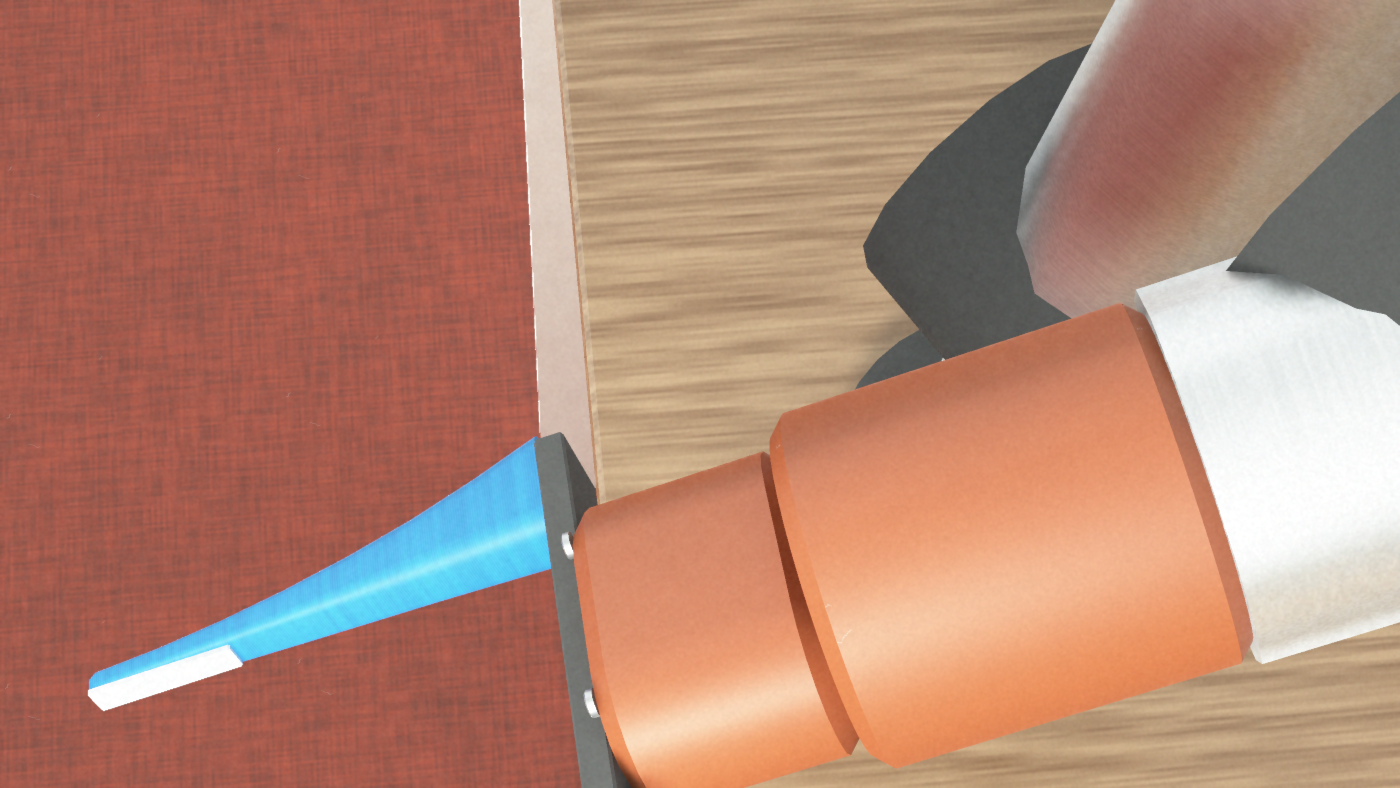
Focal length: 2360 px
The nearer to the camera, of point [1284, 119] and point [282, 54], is point [1284, 119].
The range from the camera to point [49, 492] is 154.4 centimeters.
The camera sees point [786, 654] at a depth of 38.9 centimeters.
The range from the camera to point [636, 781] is 39.8 centimeters.
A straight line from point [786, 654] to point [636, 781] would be 3.5 centimeters long.
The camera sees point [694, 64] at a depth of 84.4 centimeters.
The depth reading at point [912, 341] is 77.1 centimeters.
